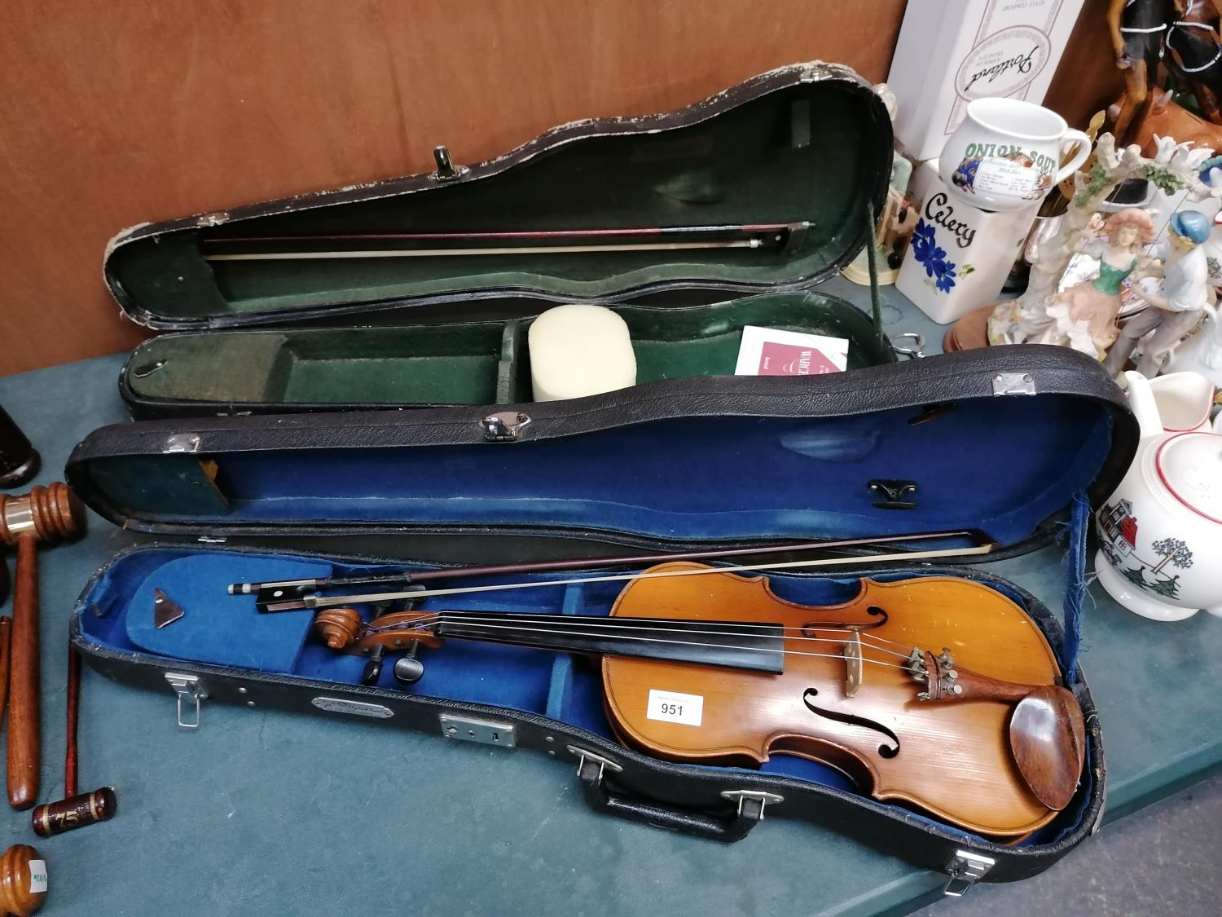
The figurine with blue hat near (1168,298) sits 75.5cm from the camera.
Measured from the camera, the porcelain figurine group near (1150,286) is 78.1cm away.
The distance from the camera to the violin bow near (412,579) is 74.2cm.
